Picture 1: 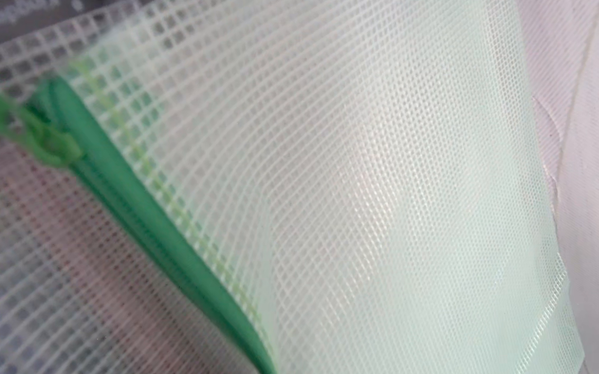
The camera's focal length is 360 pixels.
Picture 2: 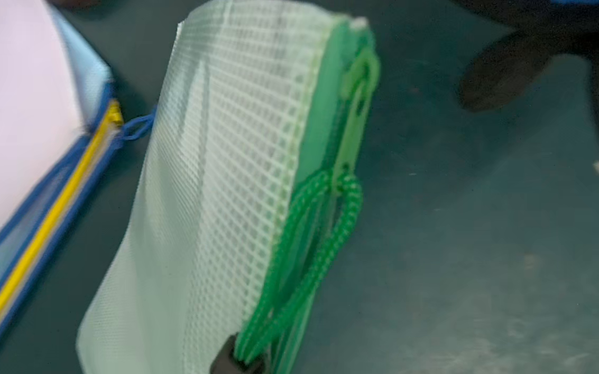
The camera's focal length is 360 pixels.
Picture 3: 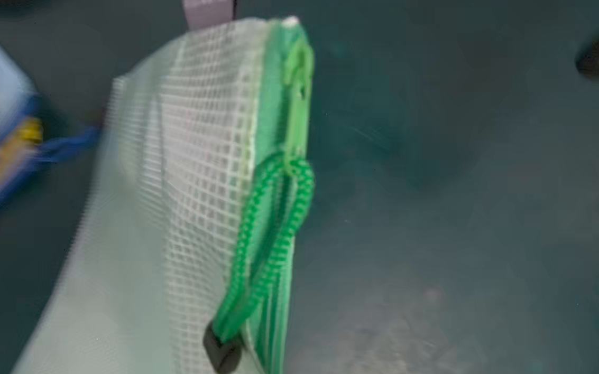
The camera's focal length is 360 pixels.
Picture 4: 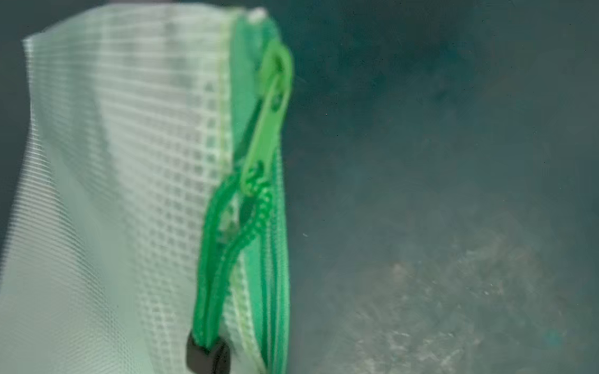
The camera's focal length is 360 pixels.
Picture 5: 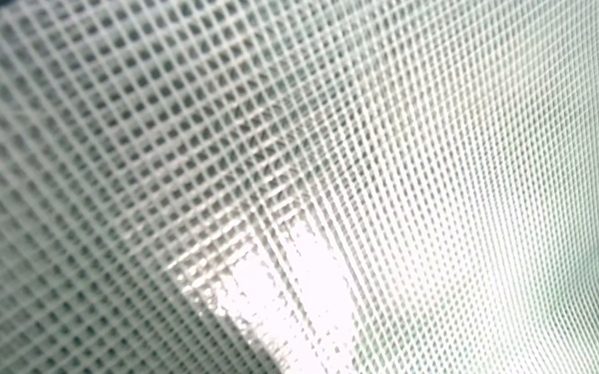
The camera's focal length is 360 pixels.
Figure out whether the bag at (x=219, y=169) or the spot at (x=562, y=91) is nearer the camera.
the bag at (x=219, y=169)

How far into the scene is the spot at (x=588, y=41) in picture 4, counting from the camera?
8.3 inches

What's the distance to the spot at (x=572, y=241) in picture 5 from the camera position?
5.3 inches

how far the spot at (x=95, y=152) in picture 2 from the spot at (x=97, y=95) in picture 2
1.8 inches

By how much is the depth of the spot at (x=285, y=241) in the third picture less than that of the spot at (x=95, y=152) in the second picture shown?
8.0 inches

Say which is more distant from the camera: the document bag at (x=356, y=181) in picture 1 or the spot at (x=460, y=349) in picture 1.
the spot at (x=460, y=349) in picture 1

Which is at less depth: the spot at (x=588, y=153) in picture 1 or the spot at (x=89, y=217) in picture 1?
the spot at (x=89, y=217) in picture 1

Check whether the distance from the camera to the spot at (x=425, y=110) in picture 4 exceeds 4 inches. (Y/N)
Y

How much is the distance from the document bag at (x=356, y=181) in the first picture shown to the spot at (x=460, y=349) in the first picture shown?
4.0 inches

